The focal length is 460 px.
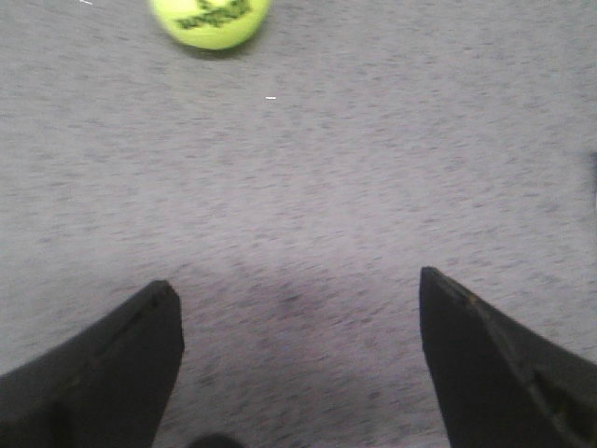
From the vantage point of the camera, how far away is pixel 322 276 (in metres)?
0.23

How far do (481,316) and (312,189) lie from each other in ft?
0.56

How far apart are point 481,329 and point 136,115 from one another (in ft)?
0.75

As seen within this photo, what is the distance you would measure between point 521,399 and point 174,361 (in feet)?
0.24

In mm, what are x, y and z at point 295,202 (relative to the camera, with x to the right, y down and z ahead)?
(-2, -1, 250)

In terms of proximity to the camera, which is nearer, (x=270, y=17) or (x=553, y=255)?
(x=553, y=255)

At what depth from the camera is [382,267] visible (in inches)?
9.46

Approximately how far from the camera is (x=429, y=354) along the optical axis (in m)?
0.11

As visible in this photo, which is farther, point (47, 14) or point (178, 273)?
point (47, 14)

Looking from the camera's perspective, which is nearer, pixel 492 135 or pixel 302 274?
pixel 302 274

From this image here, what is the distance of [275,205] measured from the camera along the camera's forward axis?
248 mm

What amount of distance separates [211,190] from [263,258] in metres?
0.05

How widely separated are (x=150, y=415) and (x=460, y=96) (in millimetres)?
267

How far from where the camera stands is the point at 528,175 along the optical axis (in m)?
0.28

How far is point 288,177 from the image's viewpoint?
0.26m

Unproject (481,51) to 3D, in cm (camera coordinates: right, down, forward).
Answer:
(12.5, -10.4, 31.6)

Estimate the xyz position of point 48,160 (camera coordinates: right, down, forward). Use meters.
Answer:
(-0.132, -0.023, 0.244)

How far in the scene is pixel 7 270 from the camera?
0.22 metres

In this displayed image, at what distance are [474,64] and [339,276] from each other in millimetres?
179

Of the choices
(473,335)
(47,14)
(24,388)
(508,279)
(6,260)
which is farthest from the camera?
(47,14)

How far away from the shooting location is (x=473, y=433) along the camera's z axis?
0.09 metres

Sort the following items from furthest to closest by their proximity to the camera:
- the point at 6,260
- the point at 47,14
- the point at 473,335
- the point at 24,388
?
1. the point at 47,14
2. the point at 6,260
3. the point at 473,335
4. the point at 24,388

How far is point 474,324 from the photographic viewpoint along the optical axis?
90mm
